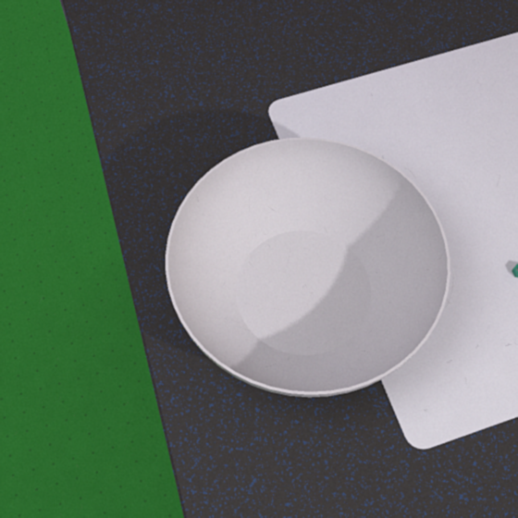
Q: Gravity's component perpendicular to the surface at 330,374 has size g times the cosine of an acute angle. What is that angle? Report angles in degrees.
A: 43°
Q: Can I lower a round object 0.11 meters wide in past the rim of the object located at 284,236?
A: yep
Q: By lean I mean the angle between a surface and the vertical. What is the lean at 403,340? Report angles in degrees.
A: 37°
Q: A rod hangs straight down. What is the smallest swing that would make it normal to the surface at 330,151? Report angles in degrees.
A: 77°
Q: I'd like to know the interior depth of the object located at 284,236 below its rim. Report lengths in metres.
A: 0.06 meters
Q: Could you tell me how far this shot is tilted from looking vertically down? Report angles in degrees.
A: 25°
